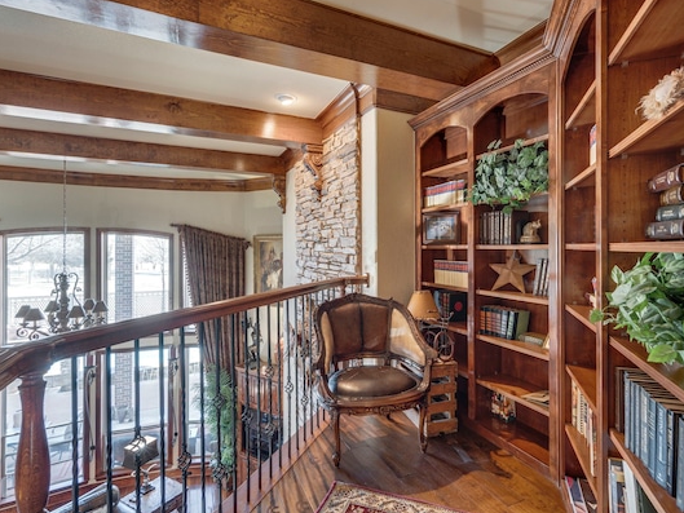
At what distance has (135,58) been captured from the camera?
2.83m

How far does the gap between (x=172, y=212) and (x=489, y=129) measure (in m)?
5.59

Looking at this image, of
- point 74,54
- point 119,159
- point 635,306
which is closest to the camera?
point 635,306

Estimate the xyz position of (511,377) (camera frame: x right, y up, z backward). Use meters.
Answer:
(1.21, -0.86, -2.60)

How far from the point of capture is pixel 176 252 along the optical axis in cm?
660

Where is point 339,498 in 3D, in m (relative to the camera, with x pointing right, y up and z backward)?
(-0.01, -1.25, -1.96)

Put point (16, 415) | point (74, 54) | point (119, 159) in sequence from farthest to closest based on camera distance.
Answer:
point (16, 415) > point (119, 159) > point (74, 54)

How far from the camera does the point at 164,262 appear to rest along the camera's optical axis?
6612 mm

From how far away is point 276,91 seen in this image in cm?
336

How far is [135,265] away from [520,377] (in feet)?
20.0

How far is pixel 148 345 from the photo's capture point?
6609 mm

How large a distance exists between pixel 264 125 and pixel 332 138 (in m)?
0.72

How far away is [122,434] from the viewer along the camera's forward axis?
6.37 meters

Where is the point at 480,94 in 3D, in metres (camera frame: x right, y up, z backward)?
(0.94, 1.10, -2.46)

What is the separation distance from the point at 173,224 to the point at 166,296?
1.24 meters

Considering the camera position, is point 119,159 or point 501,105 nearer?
point 501,105

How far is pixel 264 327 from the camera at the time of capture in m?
6.78

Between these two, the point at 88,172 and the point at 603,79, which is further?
the point at 88,172

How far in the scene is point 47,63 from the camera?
293 centimetres

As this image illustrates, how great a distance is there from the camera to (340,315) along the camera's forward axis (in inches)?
108

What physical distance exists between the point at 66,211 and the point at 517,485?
22.3 feet

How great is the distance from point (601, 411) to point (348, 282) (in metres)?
2.05

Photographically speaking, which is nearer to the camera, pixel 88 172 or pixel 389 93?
pixel 389 93
